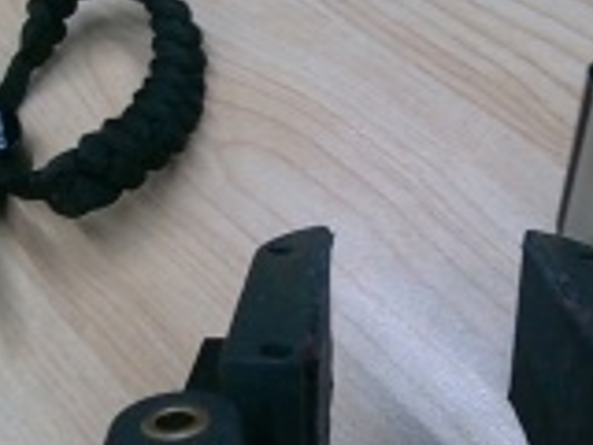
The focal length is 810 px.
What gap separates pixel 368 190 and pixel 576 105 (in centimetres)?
5.0

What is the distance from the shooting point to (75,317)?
0.142 m

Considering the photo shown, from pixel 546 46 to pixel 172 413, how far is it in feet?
0.467

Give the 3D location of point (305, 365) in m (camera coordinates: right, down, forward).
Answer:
(0.001, 0.013, 0.071)

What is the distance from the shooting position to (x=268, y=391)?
70 mm

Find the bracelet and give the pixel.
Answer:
(83, 105)

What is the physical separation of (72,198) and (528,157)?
8.7 centimetres

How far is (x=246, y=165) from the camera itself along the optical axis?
0.163 metres

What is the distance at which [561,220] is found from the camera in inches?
5.13

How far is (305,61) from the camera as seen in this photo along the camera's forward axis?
0.184m

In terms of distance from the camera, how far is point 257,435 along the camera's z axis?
0.235ft

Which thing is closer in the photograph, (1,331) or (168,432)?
(168,432)

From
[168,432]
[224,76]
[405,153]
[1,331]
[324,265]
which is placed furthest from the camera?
[224,76]

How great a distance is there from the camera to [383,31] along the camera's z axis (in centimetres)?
18.9

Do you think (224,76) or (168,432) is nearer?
(168,432)

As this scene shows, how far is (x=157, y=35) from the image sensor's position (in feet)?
0.585

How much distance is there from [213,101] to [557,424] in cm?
11.5

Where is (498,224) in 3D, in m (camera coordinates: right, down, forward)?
(0.038, 0.000, 0.148)
